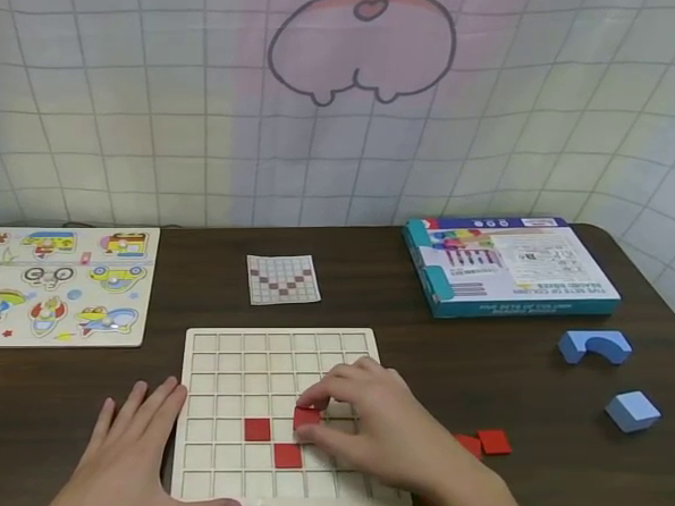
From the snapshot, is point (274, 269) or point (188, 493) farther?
point (274, 269)

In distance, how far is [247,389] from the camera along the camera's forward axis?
62.4cm

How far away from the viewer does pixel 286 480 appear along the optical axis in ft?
1.830

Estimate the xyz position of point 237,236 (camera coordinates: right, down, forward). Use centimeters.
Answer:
(-14.8, -2.7, 83.2)

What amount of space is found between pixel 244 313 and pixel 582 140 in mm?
522

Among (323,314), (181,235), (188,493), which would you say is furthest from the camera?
(181,235)

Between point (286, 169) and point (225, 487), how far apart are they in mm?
439

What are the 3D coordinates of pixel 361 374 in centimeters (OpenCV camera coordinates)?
(2.2, 12.9, 56.4)

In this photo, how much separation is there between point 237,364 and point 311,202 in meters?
0.290

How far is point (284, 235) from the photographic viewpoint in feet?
2.791

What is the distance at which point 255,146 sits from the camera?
0.732 m

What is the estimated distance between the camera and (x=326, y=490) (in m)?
0.557

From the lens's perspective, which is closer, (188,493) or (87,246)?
(188,493)

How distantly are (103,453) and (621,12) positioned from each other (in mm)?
744

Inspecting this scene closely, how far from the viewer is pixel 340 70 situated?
2.166ft

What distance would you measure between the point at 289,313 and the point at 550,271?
13.42 inches

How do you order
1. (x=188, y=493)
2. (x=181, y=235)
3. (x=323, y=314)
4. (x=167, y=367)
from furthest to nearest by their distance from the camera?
(x=181, y=235)
(x=323, y=314)
(x=167, y=367)
(x=188, y=493)

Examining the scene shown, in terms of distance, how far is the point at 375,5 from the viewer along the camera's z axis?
609 mm

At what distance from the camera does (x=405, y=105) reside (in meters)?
0.709

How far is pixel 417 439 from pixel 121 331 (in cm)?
36.4

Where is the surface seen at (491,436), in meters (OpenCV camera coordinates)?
(0.153, 0.206, 0.625)

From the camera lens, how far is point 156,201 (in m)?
0.790
